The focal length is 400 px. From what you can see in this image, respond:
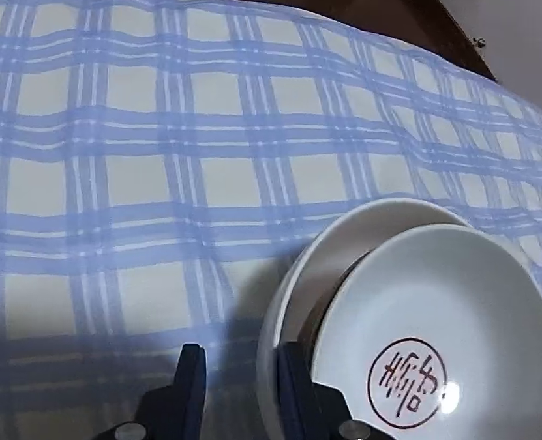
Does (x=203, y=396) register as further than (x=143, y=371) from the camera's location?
No

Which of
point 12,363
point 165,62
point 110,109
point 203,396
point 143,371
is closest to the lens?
point 203,396

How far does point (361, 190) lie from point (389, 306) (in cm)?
8.7

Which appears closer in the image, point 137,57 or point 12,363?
point 12,363

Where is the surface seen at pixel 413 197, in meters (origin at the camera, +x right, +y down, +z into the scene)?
(0.088, -0.015, 0.238)

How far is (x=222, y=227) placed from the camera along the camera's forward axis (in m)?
0.189

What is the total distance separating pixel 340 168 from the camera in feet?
0.747

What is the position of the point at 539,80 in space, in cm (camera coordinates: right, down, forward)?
(103.6, -55.7, 123.1)

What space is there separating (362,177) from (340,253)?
0.299 ft

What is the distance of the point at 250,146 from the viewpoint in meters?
0.216

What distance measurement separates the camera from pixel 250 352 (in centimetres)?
16.7

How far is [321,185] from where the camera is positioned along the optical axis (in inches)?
8.63

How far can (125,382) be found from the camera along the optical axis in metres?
0.139

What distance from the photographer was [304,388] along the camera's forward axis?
9.1 cm

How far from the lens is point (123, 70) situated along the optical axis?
0.664ft

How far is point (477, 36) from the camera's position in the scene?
145.6 cm

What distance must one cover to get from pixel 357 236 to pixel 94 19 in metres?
0.198

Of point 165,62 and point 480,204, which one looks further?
point 480,204

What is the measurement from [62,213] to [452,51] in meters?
1.845

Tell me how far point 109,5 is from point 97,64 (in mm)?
57

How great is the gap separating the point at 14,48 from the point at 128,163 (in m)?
0.103

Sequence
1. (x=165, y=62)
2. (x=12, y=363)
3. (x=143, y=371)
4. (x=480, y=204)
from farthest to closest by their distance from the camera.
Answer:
1. (x=480, y=204)
2. (x=165, y=62)
3. (x=143, y=371)
4. (x=12, y=363)

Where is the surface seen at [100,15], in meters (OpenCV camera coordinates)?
(-0.103, -0.130, 0.211)
